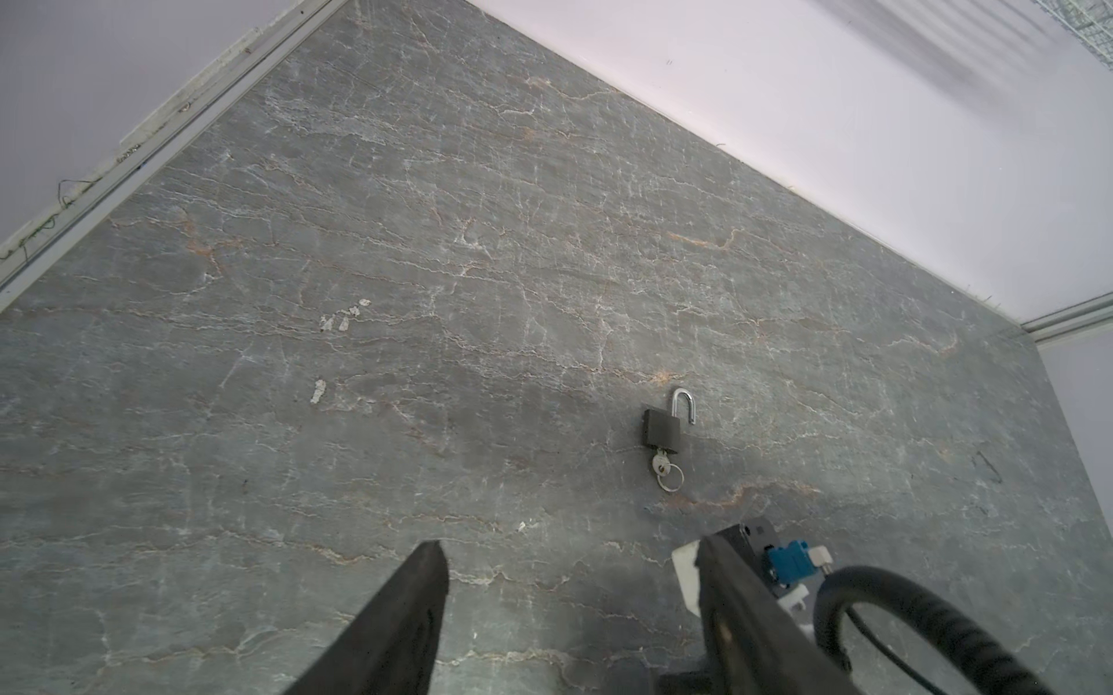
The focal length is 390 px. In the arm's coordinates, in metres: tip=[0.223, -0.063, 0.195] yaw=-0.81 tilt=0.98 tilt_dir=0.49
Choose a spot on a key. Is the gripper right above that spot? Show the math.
Key: at (661, 464)
Where the gripper would land: (452, 559)
Gap right in the image ≈ 0.159 m
Gap up in the image ≈ 0.063 m
Image right, in the arm's axes = (cos(yaw), sin(yaw)) = (cos(-0.81), sin(-0.81)) = (0.689, -0.724)
Image up, in the arm's axes = (-sin(yaw), cos(yaw)) = (0.724, 0.689)
Move = gap right * image right + gap up * image up = 0.159 * (0.689, -0.724) + 0.063 * (0.724, 0.689) = (0.155, -0.072) m
New position = tip + move = (0.223, -0.063) + (0.155, -0.072) = (0.378, -0.135) m
Length of the move = sqrt(0.155^2 + (-0.072)^2) = 0.171 m
Lined up (within 0.02 m)? 0.171 >= 0.02, so no
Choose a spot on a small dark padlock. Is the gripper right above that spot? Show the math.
Small dark padlock: at (662, 428)
Where the gripper would land: (452, 559)
Gap right in the image ≈ 0.160 m
Gap up in the image ≈ 0.090 m
Image right, in the arm's axes = (cos(yaw), sin(yaw)) = (cos(-0.81), sin(-0.81)) = (0.689, -0.724)
Image up, in the arm's axes = (-sin(yaw), cos(yaw)) = (0.724, 0.689)
Move = gap right * image right + gap up * image up = 0.160 * (0.689, -0.724) + 0.090 * (0.724, 0.689) = (0.175, -0.054) m
New position = tip + move = (0.223, -0.063) + (0.175, -0.054) = (0.398, -0.117) m
Length of the move = sqrt(0.175^2 + (-0.054)^2) = 0.183 m
Lined up (within 0.02 m)? 0.183 >= 0.02, so no
